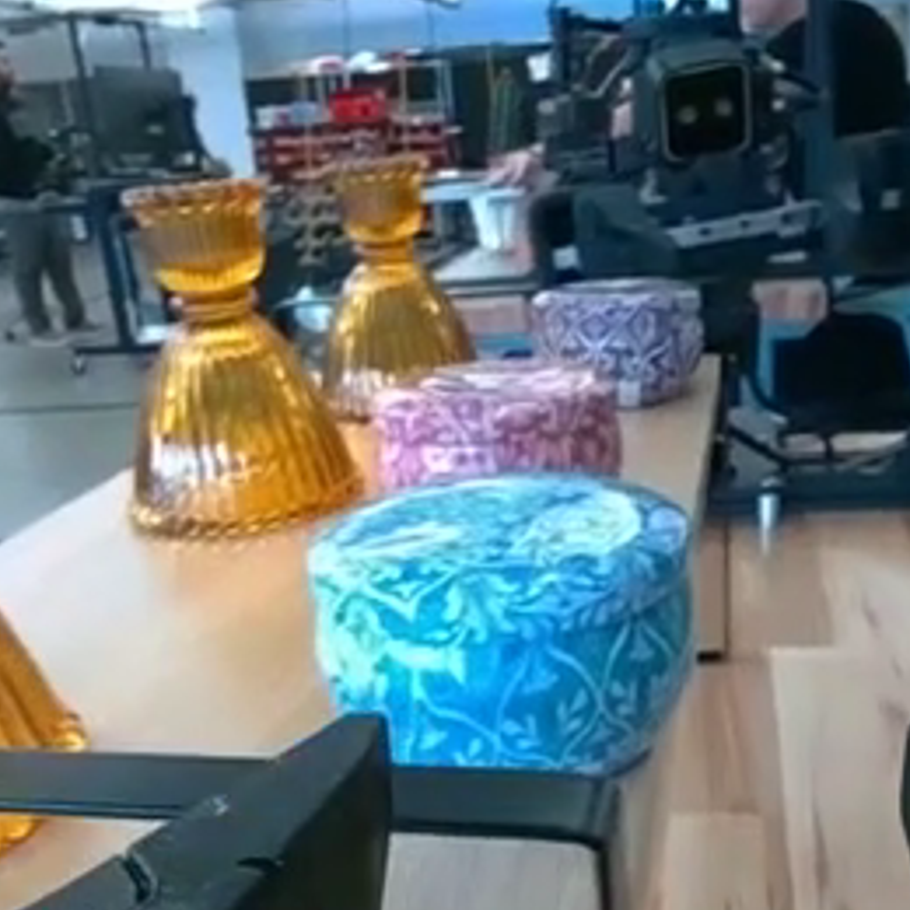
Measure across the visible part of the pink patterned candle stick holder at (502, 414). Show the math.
Physical size ≈ 5.7 cm
Edges: (380, 429), (614, 413)
Size in the image = √((614 − 380)² + (429 − 413)²) = 235 px
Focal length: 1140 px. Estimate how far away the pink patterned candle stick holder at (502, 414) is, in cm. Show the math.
Depth = focal length × physical size ÷ size in the image = 1140 × 5.7 ÷ 235 = 27.7 cm
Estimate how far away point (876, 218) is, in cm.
54.4
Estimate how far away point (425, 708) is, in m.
0.161
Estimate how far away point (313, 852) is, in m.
0.081
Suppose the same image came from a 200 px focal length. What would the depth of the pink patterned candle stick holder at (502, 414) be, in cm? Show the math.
Depth = focal length × physical size ÷ size in the image = 200 × 5.7 ÷ 235 = 4.9 cm
